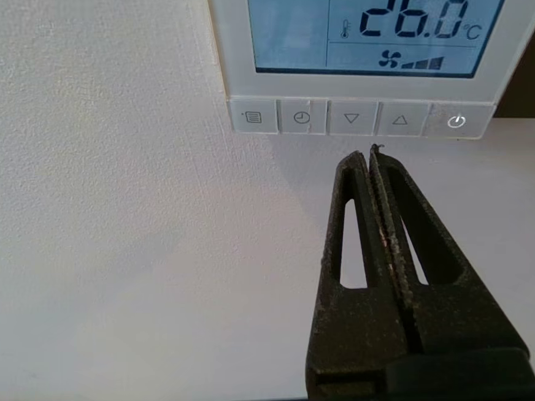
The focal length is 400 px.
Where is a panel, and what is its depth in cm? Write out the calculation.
Position in the image: (221, 34)
Endpoints: (216, 49), (524, 49)
Size in pixels = 524 - 216 = 308 px
Physical size ≈ 8.5 cm
Distance from the camera = focal length * physical size / size in pixels = 400 * 8.5 / 308 = 11.0 cm
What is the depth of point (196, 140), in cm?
16.7
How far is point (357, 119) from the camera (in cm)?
13.0
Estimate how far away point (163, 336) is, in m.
0.363
